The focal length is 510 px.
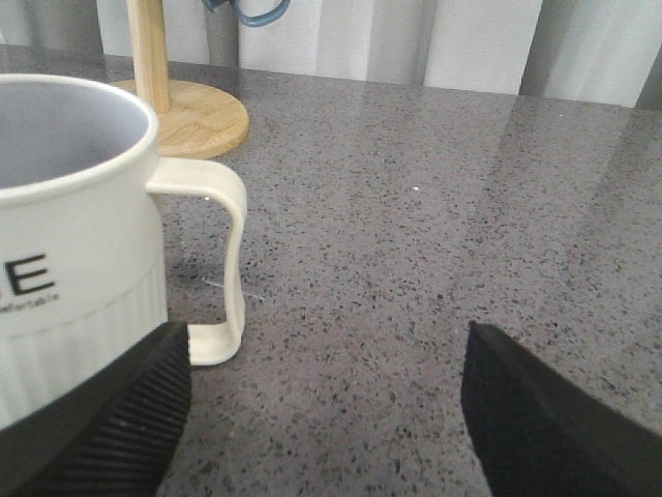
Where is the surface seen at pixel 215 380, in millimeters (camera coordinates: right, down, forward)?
(-42, 55, 194)

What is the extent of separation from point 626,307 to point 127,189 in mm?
240

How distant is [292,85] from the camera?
0.47 m

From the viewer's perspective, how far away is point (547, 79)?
20.19 inches

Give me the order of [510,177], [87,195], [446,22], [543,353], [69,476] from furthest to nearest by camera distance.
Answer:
[446,22] → [510,177] → [543,353] → [87,195] → [69,476]

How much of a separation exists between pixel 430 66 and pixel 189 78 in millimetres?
229

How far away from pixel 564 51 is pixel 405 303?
38.2 cm

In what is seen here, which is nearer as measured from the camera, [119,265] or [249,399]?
[119,265]

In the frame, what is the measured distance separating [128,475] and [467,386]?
71 millimetres

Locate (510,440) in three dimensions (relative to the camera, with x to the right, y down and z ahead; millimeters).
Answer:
(33, 37, 92)

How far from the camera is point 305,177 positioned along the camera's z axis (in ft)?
1.09

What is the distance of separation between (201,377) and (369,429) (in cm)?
6.6

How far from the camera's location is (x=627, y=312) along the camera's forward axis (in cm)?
25.3

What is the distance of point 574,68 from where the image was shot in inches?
19.78

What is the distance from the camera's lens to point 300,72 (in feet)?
1.64

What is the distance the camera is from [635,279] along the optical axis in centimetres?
27.7

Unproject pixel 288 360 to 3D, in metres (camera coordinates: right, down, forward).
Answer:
(-0.016, 0.050, 0.206)

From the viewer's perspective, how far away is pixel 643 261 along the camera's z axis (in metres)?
0.29

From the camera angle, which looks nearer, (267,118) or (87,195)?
(87,195)

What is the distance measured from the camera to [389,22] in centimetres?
48.2

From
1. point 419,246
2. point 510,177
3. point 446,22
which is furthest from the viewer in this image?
point 446,22

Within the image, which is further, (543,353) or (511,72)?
(511,72)

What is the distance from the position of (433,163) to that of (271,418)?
0.784ft
